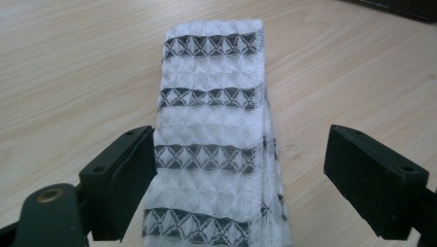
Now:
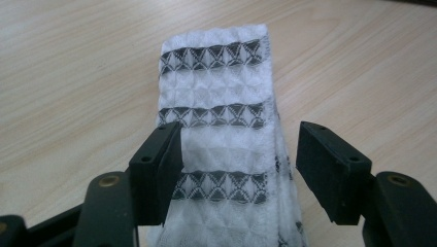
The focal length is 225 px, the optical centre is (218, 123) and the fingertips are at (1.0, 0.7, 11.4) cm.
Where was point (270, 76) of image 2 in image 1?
[263, 66]
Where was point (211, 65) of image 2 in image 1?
[211, 53]
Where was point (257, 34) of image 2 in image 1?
[253, 28]
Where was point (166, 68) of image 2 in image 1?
[169, 53]
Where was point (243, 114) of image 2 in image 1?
[237, 97]
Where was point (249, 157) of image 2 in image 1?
[240, 134]
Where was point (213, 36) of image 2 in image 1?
[214, 27]
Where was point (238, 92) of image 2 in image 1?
[234, 78]
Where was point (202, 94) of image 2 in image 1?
[201, 78]
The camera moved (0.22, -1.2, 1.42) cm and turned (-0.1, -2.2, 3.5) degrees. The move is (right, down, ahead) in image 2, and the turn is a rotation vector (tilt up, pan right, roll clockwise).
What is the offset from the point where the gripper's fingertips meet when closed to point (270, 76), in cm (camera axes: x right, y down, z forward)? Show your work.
In image 1: (263, 66)
Lens distortion: small
Corrected for the turn = (263, 66) rotated by (0.1, 2.2, -3.5) degrees = (268, 62)
Parallax in y = 62 - 76 = -14 px
Pixels from centre = 62 - 123 = -61 px
Depth = (focal length * move down - pixels from centre * move ahead) / parallax = (225 * (-1.2) - (-61) * 1.42) / (-14) = (-270 - (-86.62)) / (-14) = -183.38 / (-14) = 13.1 cm
Right of the camera = (x - centre x) * depth / focal length = (270 - 218) * 13.1 / 225 = 3.0 cm
Down from the camera = (y - centre y) * depth / focal length = (76 - 123) * 13.1 / 225 = -2.7 cm
Offset = (right, down, depth) - fingertips = (3.0, -2.7, 13.1) - (1.0, 0.7, 11.4) = (2.0, -3.4, 1.7) cm
Between the fingers? no
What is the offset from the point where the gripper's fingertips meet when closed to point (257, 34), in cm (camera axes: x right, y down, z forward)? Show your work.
In image 1: (253, 28)
Lens distortion: small
Corrected for the turn = (253, 28) rotated by (0.1, 2.2, -3.5) degrees = (256, 25)
Parallax in y = 25 - 34 = -9 px, too small to triangulate
Depth by eye: about 12.7 cm
Right of the camera = (x - centre x) * depth / focal length = (257 - 218) * 12.7 / 225 = 2.2 cm
Down from the camera = (y - centre y) * depth / focal length = (34 - 123) * 12.7 / 225 = -5.0 cm
Offset = (right, down, depth) - fingertips = (2.2, -5.0, 12.7) - (1.0, 0.7, 11.4) = (1.2, -5.7, 1.3) cm
Between the fingers? no
